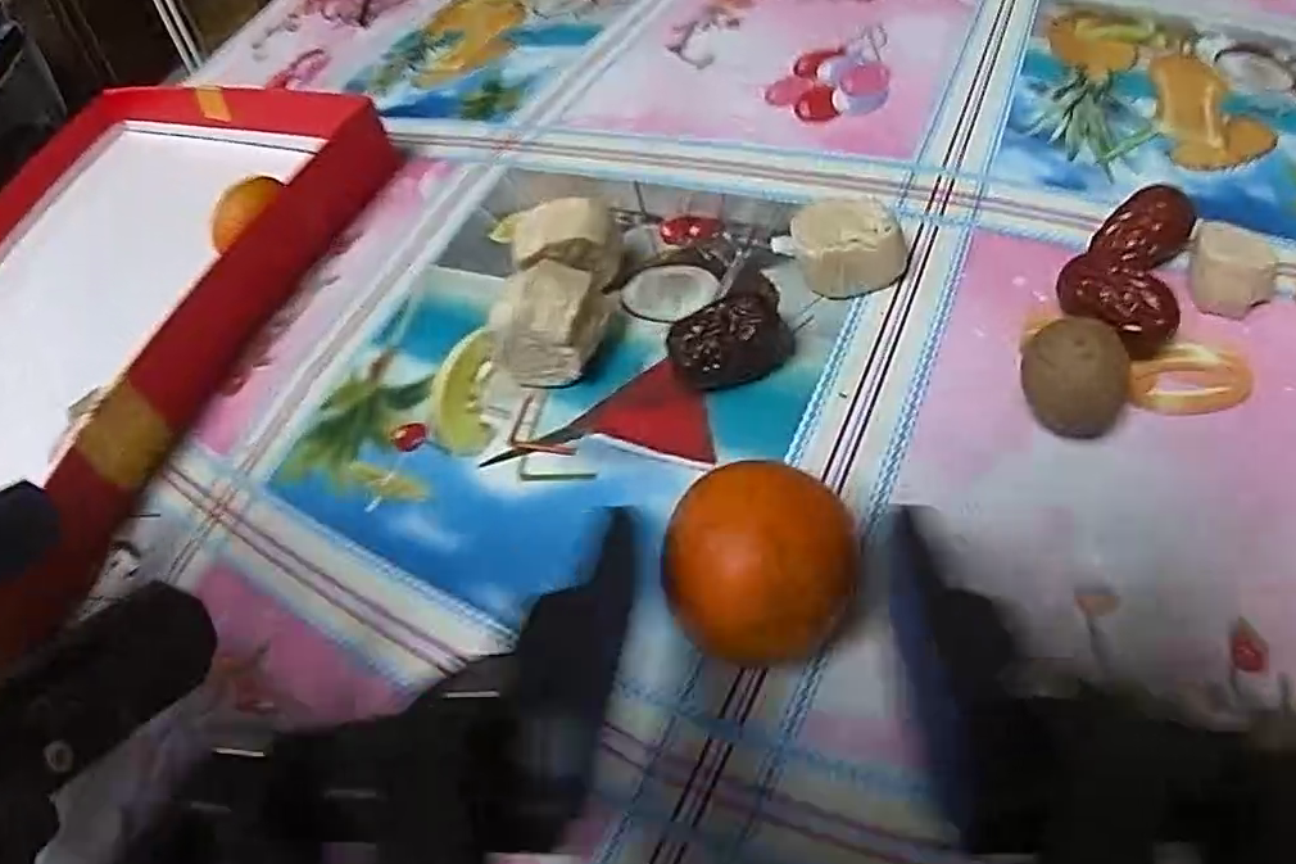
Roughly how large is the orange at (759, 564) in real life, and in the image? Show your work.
Actual size ≈ 3.2 cm
Endpoints: (759, 461), (759, 664)
Size in pixels = 664 − 461 = 203 px
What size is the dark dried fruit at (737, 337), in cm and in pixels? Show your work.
Actual size ≈ 2.5 cm
Endpoints: (673, 365), (782, 319)
Size in pixels = √((782 − 673)² + (365 − 319)²) = 118 px
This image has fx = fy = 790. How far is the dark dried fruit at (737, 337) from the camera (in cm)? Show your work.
Distance = focal length × actual size / size in pixels = 790 × 2.5 / 118 = 16.7 cm
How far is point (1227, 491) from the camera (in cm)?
13.2
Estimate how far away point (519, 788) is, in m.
0.068
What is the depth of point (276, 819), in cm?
5.5
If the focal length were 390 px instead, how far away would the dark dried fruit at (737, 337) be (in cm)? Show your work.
Distance = focal length × actual size / size in pixels = 390 × 2.5 / 118 = 8.3 cm
